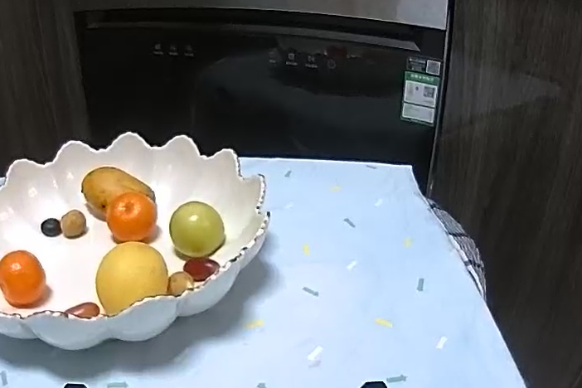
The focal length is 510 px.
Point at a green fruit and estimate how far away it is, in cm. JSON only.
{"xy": [195, 227], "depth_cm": 42.9}
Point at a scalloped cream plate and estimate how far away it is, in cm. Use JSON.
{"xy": [6, 215], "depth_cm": 46.5}
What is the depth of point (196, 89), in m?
0.731
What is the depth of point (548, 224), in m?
0.563
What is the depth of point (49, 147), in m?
0.862
